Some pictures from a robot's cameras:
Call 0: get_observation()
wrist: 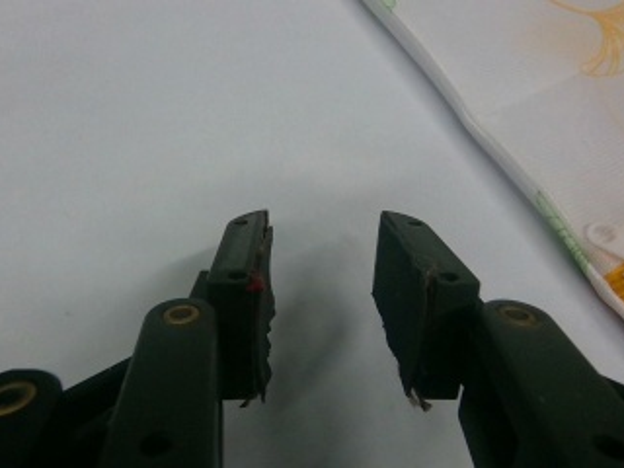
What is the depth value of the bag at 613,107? Approx. 16.3 cm
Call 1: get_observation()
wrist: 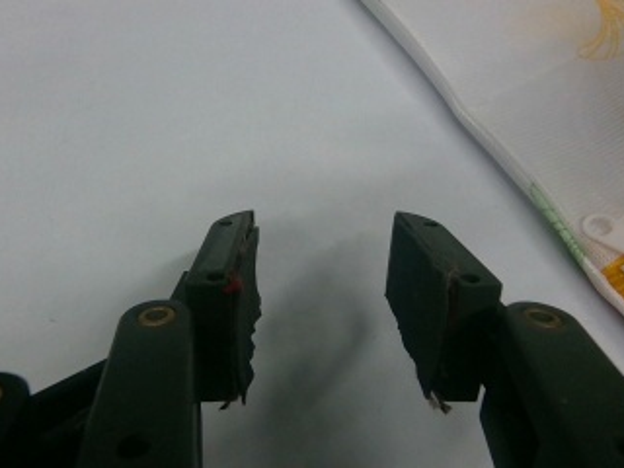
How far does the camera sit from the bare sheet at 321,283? Approx. 12.7 cm
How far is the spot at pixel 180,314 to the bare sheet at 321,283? Approx. 6.3 cm
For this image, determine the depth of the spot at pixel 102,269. Approx. 12.7 cm
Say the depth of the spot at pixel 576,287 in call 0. Approx. 13.5 cm
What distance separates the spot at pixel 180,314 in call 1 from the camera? Approx. 6.9 cm
